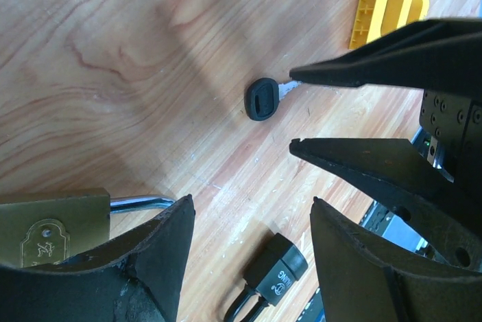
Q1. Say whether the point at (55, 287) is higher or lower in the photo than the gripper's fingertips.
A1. lower

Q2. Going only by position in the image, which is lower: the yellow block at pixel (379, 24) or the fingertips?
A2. the fingertips

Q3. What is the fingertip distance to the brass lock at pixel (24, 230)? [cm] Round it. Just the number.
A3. 9

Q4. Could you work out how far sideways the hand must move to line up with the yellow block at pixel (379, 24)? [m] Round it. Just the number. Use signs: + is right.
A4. +0.11

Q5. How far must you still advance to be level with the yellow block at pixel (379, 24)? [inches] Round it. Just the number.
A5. 7

